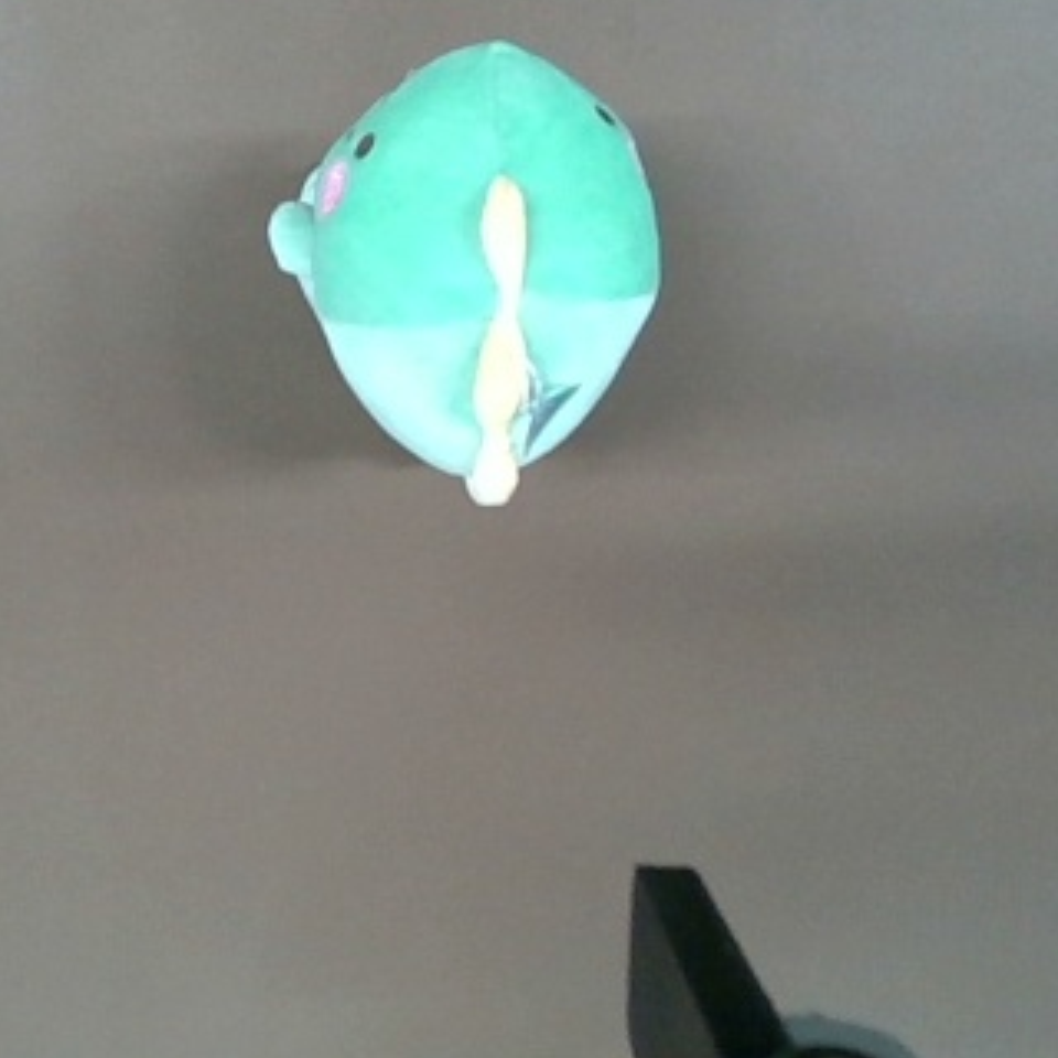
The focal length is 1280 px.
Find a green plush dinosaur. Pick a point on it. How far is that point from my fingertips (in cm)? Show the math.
Where the fingertips would meet: pixel (268, 897), depth: about 16.4 cm
Green plush dinosaur: pixel (471, 243), depth: about 34.5 cm
Ahead = object depth - fingertip depth = 34.5 - 16.4 = 18.1 cm
Right of the fingertips: about 4.3 cm
Down from the fingertips: about -11.1 cm
Straight-line distance = sqrt(ahead^2 + right^2 + down^2) = sqrt(18.1^2 + 4.3^2 + (-11.1)^2) = 21.7 cm
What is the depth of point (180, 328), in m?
0.53
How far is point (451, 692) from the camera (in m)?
0.57
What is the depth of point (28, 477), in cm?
54.7
